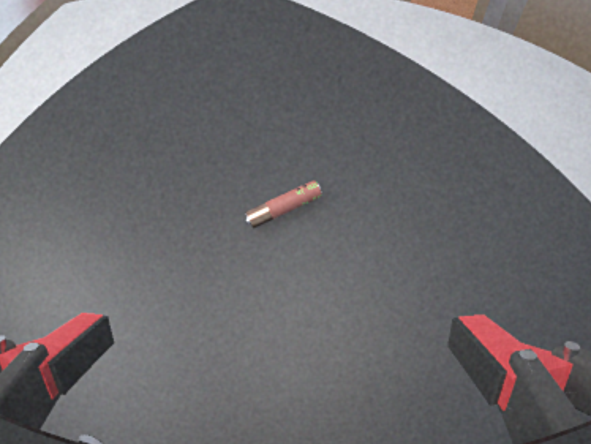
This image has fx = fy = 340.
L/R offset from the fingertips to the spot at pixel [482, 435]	10.3 centimetres right
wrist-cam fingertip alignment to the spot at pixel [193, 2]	12.1 centimetres left, 25.0 centimetres up
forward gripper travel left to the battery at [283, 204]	10.2 centimetres
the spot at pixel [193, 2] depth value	30.1 centimetres
